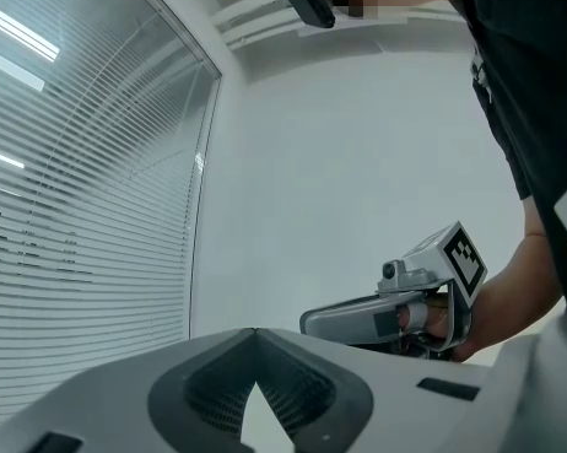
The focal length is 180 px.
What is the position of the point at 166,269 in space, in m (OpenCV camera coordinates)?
(-0.462, 0.169, 0.631)

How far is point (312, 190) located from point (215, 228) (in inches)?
19.68

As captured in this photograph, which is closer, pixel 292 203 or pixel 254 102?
pixel 292 203

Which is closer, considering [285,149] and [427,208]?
[427,208]

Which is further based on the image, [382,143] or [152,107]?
[382,143]

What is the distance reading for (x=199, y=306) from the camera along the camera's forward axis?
0.773 meters

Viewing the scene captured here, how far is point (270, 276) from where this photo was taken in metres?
0.780

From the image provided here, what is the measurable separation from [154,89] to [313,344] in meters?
0.952

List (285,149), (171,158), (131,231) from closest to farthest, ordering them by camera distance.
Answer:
(131,231) → (171,158) → (285,149)

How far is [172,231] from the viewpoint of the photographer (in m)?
0.685

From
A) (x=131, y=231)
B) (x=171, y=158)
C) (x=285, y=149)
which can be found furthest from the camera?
(x=285, y=149)

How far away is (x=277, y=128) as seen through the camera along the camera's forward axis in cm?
97.6

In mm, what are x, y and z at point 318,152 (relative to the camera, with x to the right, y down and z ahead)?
(175, -361, 882)

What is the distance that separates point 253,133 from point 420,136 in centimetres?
87.7

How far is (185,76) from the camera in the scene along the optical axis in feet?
2.428

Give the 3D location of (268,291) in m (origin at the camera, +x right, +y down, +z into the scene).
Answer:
(-0.063, 0.282, 0.767)

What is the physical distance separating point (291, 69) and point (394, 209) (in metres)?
1.167

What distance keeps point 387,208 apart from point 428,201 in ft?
0.636

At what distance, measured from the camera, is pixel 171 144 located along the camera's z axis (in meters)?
0.682

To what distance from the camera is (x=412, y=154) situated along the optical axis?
769 mm

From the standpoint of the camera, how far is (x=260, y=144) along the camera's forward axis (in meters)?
0.964

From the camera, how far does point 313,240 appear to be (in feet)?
2.584

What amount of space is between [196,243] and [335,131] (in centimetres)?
89.6
